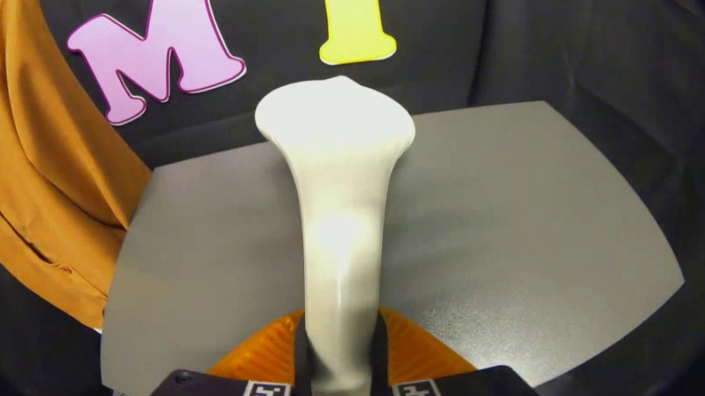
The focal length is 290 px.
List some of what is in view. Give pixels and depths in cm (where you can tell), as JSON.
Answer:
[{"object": "grey table", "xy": [524, 226], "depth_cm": 19.3}, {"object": "orange-brown garment", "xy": [26, 156]}, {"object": "white garment steamer", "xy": [337, 209]}]

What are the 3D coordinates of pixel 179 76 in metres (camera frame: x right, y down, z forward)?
(-0.374, -0.298, 0.496)

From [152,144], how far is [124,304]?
60.0cm

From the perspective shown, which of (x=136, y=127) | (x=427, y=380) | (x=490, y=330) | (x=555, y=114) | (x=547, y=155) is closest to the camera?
(x=427, y=380)

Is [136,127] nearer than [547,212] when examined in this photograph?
No

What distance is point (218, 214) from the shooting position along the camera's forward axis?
0.783 ft

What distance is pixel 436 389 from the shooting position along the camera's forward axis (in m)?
0.065

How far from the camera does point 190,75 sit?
50.4 cm

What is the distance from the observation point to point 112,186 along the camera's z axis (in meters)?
0.229

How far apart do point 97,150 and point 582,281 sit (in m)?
0.440

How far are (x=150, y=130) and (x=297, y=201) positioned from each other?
0.606 metres

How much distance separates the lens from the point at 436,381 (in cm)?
6.9

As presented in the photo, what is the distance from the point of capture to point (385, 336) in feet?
0.358

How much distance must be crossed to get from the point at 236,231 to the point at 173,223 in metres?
0.075

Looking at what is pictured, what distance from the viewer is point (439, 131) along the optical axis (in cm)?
27.4

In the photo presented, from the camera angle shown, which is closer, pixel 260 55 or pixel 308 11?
pixel 308 11

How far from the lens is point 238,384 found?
65 millimetres

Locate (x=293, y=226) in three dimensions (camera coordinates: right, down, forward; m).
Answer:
(-0.045, 0.026, 0.221)
